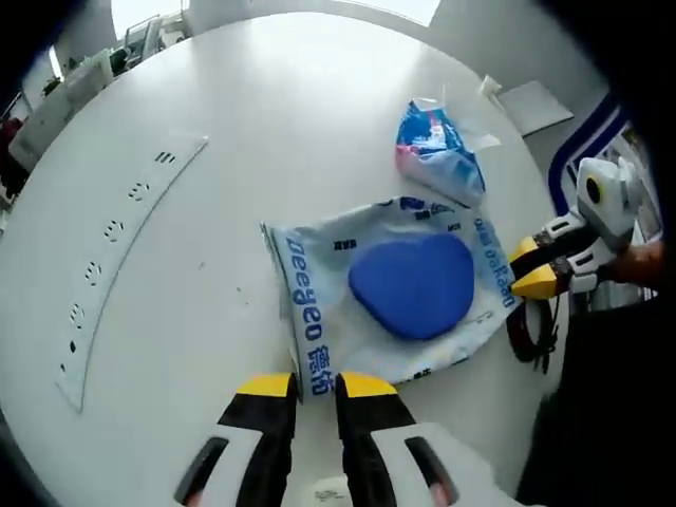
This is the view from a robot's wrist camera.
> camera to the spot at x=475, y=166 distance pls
0.171 m
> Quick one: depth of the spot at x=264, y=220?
0.160 m
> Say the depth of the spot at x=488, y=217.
0.192 m
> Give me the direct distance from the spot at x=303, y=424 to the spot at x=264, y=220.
0.147 m
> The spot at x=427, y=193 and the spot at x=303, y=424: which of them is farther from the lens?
the spot at x=427, y=193
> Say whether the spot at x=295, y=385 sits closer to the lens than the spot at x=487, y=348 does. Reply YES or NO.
YES
